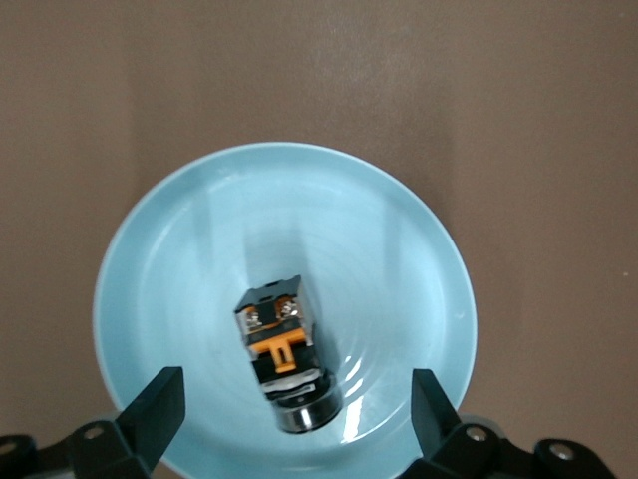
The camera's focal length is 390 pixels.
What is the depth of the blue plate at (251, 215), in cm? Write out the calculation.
Actual size ≈ 18.3 cm
Opposite edges: (94, 310), (475, 310)
Size in pixels = 475 − 94 = 381 px
Depth = focal length × actual size / size in pixels = 390 × 18.3 / 381 = 18.7 cm
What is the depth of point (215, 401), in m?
0.206
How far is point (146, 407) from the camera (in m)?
0.119
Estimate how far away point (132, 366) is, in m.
0.198
